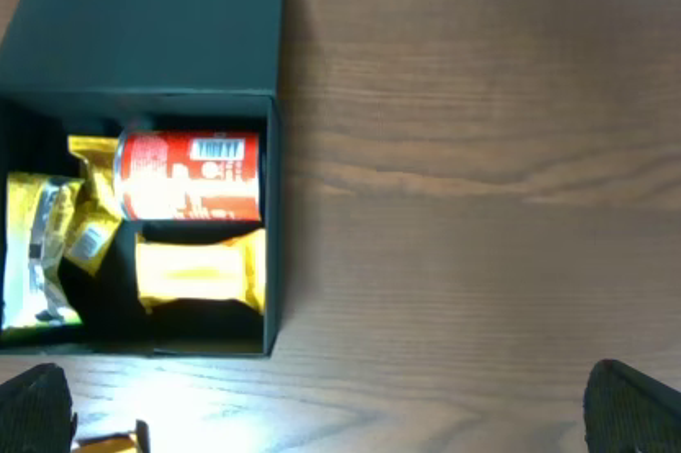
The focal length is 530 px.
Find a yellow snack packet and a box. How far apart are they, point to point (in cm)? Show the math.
Yellow snack packet: at (184, 270), depth ≈ 40.2 cm
Box: at (139, 41), depth ≈ 38.2 cm
Gap across the image ≈ 17.0 cm
Depth gap = 40.2 - 38.2 = 2.0 cm
Straight-line distance = √(gap across the image² + depth gap²) = √(17.0² + 2.0²) = 17.1 cm
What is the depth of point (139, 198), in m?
0.375
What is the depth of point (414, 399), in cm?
43.5
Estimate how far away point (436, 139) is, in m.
0.445
